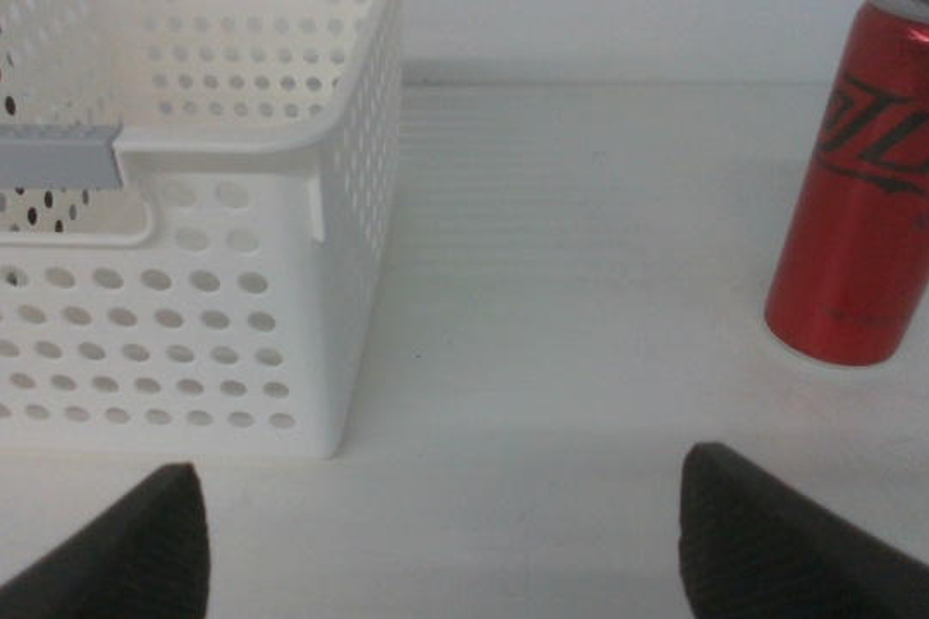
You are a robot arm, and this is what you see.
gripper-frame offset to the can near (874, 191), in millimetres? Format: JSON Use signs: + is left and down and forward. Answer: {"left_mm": -155, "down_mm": -7, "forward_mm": 171}
